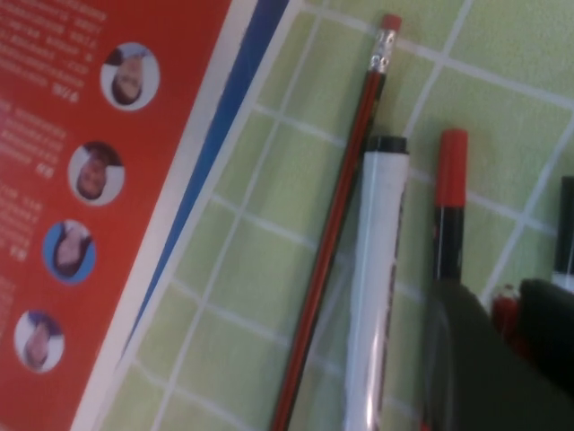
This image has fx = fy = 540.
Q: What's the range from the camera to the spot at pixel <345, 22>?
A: I'd say 8.0 inches.
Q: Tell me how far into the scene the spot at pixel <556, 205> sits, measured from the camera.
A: Maybe 7.3 inches.
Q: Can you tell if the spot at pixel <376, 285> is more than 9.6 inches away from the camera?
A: No
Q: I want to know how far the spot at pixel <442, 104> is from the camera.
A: It's about 7.7 inches away.
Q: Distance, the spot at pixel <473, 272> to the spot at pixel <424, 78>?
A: ~2.8 inches
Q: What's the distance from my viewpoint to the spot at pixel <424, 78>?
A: Roughly 7.7 inches.
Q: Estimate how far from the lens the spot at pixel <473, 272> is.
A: It's roughly 7.7 inches from the lens.
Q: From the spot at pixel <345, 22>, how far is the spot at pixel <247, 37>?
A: About 1.5 inches apart.
